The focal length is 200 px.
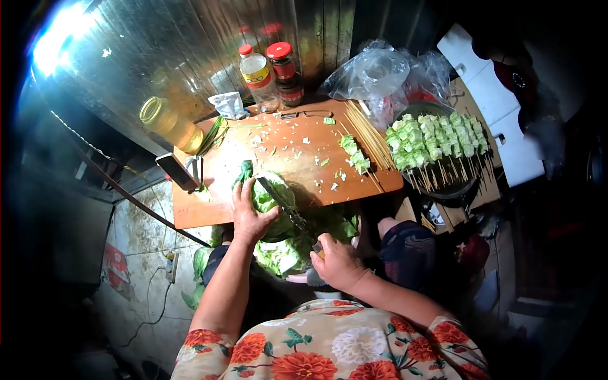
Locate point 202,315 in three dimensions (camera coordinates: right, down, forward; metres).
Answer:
(-0.177, 0.226, 0.239)

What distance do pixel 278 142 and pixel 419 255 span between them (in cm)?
50.1

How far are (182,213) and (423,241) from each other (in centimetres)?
71.8

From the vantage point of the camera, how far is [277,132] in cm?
61.0

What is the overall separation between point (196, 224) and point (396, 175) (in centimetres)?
67.0

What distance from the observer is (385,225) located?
690 mm

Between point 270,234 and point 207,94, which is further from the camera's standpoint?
point 207,94

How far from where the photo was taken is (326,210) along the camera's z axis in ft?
2.20

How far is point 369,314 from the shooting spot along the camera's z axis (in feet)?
0.76

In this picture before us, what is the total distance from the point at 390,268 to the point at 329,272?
14.7 centimetres

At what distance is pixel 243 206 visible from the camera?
403 mm

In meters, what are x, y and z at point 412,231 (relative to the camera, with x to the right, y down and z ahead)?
(0.235, 0.109, 0.377)

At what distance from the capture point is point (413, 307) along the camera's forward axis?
0.799ft

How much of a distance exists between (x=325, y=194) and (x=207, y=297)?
0.41 meters

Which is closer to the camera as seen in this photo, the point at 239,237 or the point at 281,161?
the point at 239,237

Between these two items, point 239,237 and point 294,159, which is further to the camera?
point 294,159

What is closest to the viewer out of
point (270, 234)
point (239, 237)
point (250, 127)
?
point (239, 237)

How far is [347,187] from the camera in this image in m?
0.56

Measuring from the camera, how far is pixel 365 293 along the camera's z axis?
0.942 ft

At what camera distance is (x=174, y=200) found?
60.0 centimetres

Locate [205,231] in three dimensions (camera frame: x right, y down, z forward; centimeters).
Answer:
(-49.5, 24.0, 85.1)

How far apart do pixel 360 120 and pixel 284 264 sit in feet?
1.76

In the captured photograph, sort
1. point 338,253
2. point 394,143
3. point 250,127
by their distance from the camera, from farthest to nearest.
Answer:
1. point 250,127
2. point 394,143
3. point 338,253
